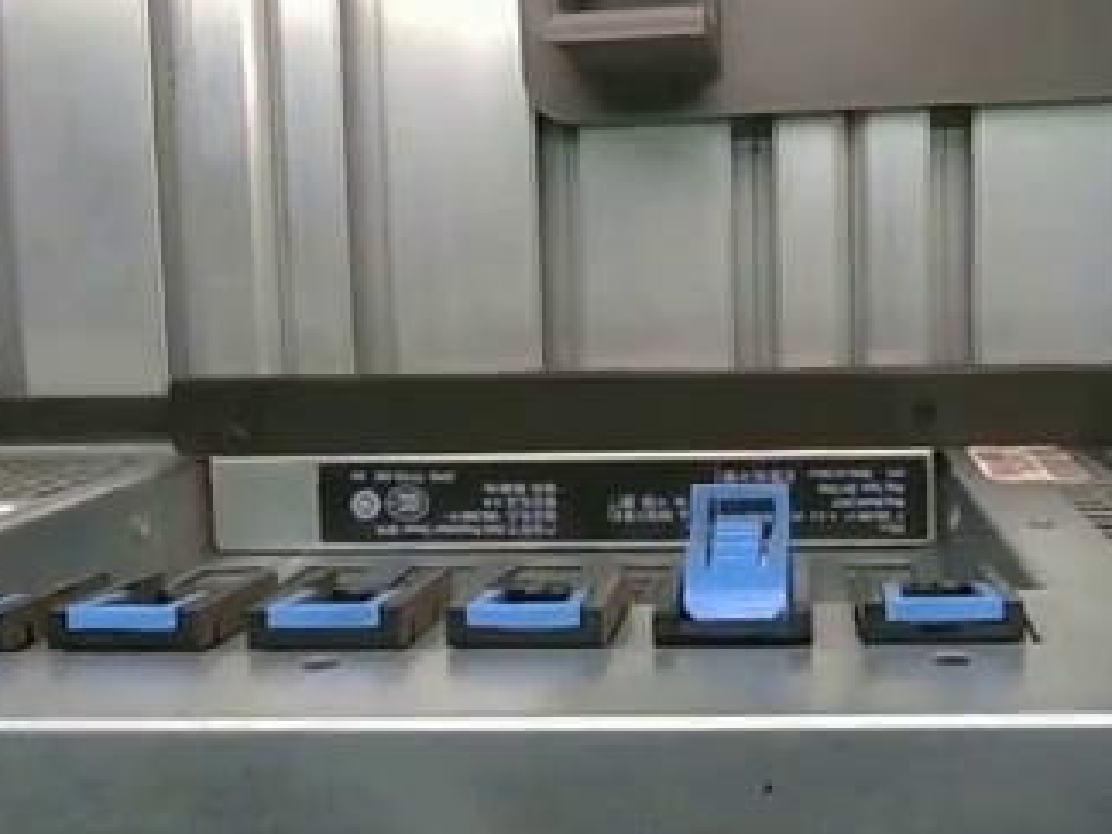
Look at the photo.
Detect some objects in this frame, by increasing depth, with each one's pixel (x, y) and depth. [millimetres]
blue latch: [928, 605]; 132 mm
blue latch: [519, 605]; 134 mm
blue latch: [314, 609]; 135 mm
blue latch: [111, 609]; 135 mm
blue latch: [739, 561]; 145 mm

